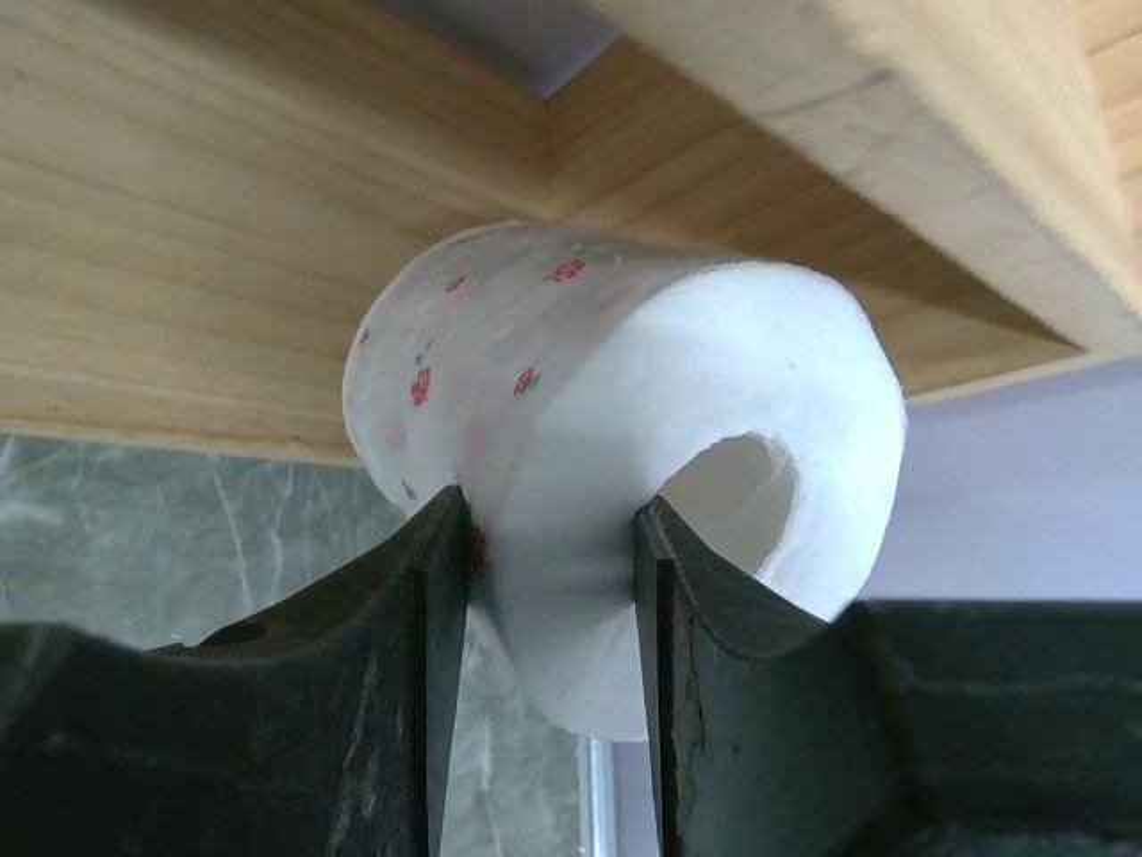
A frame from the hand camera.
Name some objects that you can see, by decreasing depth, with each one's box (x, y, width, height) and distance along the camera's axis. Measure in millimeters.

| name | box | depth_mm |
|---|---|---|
| wooden shelf | [0, 0, 1142, 462] | 232 |
| wooden shelf | [591, 0, 551, 350] | 91 |

